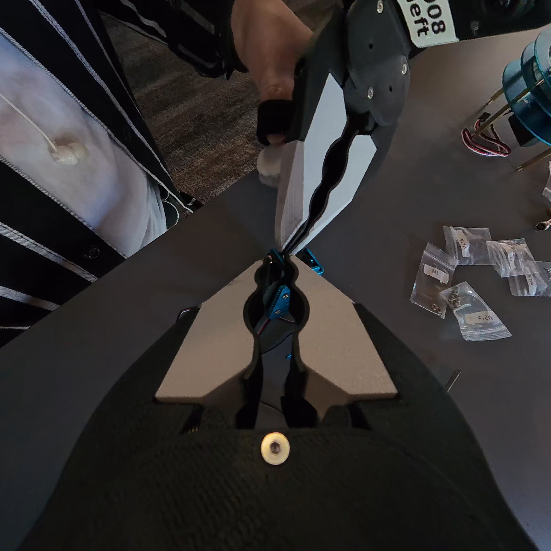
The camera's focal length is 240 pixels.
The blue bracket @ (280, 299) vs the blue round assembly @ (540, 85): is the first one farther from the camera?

No

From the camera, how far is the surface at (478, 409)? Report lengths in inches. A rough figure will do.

I'd say 8 inches.

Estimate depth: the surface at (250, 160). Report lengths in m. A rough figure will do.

Roughly 1.45 meters.

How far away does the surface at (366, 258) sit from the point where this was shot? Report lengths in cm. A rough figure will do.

Close to 23 centimeters.

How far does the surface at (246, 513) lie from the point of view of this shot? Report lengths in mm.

About 41 millimeters.

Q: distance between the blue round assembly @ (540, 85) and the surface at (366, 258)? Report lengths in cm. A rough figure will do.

About 23 centimeters, straight-line.

